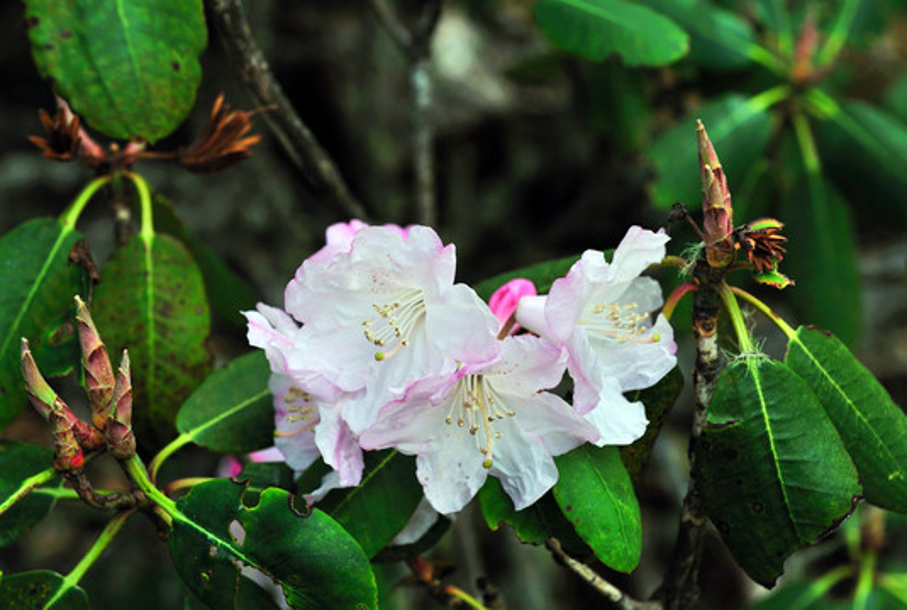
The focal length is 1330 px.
Ranking point (743, 365) and the dried brown bract near (221, 141) by depth, the farther comes out as the dried brown bract near (221, 141).
Judging by eye, the green leaf near (770, 466) is 31.0 centimeters from the camera.
The camera's distance to point (889, 146) is greater than its distance to the flower cluster near (456, 360) by 16.9 centimeters.
Looking through the camera, the rhododendron flower near (485, 426) is about 31.5 centimeters away.
